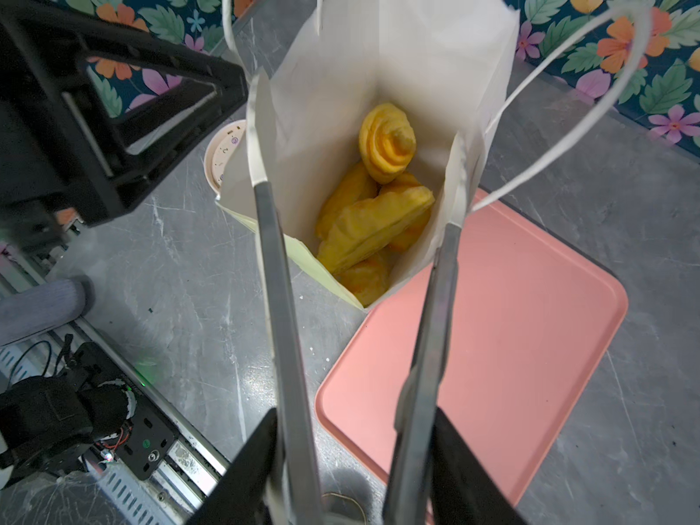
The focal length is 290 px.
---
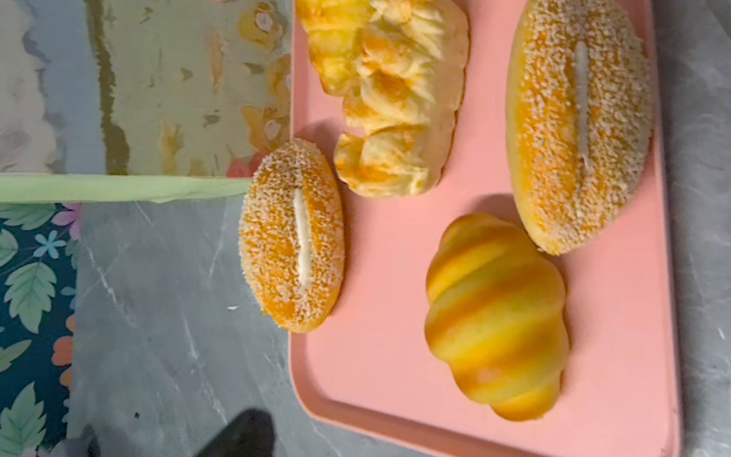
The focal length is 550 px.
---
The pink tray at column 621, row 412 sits 9.5 in from the camera.
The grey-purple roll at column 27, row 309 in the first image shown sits 16.9 in from the camera.
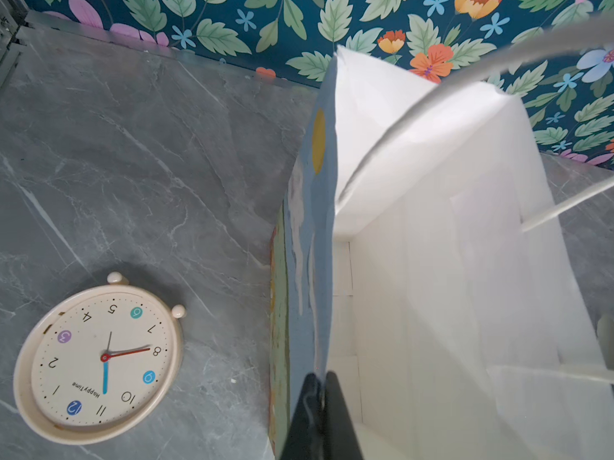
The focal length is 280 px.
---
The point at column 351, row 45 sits 16.4 in from the camera.
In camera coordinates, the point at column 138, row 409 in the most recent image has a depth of 10.5 in.
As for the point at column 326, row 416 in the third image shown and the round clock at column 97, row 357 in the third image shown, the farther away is the round clock at column 97, row 357 in the third image shown.
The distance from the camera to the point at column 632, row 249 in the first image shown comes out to 16.0 in.
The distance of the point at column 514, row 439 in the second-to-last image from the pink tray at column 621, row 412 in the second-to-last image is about 2.5 in.
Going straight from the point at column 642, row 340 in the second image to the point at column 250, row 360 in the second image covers 12.8 in.
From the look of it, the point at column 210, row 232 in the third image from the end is 18.3 in from the camera.
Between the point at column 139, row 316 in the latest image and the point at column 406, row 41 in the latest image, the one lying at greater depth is the point at column 406, row 41 in the latest image.
